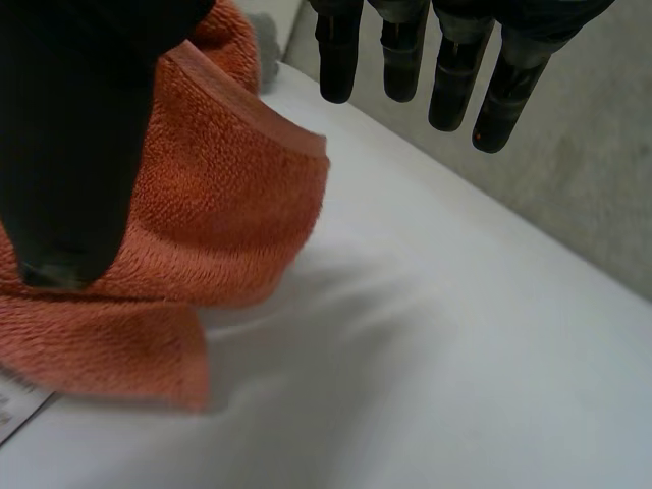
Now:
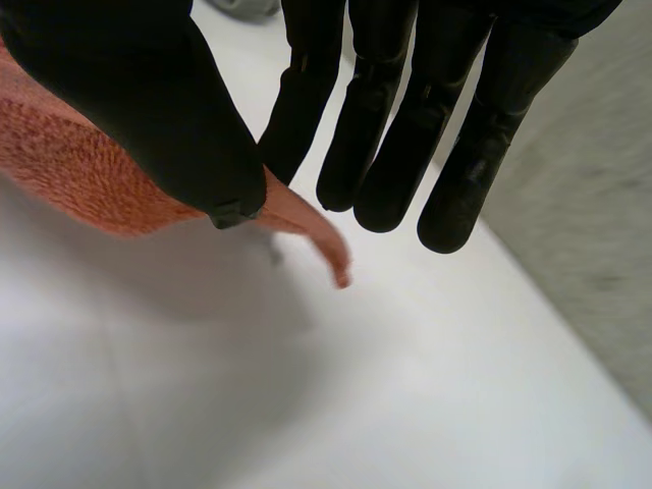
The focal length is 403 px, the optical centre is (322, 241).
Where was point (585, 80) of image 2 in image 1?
[604, 66]
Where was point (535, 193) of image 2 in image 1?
[583, 185]
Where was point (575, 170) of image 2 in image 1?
[619, 154]
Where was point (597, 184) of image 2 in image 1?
[649, 162]
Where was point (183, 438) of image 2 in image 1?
out of view
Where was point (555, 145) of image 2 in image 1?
[591, 134]
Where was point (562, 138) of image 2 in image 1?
[596, 125]
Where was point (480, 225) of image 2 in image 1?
[535, 230]
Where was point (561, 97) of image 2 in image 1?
[583, 87]
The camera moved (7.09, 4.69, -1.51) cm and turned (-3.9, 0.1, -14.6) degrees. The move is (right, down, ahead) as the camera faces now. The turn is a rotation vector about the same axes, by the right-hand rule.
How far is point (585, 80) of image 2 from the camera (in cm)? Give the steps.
Match in image 1: (604, 66)
Lens distortion: small
Corrected for the turn = (604, 66) rotated by (3.9, -0.1, 14.6) degrees = (650, 113)
Parallax in x = 650 - 585 = 65 px
Pixels from centre = 650 - 322 = 328 px
Depth = (focal length · move right - pixels from centre · move ahead) / parallax = (403 · 7.09 - 328 · (-1.51)) / 65 = (2857.27 - (-495.28)) / 65 = 3352.55 / 65 = 51.6 cm
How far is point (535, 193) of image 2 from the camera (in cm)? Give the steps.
Match in image 1: (583, 185)
Lens distortion: small
Corrected for the turn = (583, 185) rotated by (3.9, -0.1, 14.6) degrees = (593, 225)
Parallax in x = 593 - 535 = 58 px
Pixels from centre = 593 - 322 = 271 px
Depth = (focal length · move right - pixels from centre · move ahead) / parallax = (403 · 7.09 - 271 · (-1.51)) / 58 = (2857.27 - (-409.21)) / 58 = 3266.48 / 58 = 56.3 cm
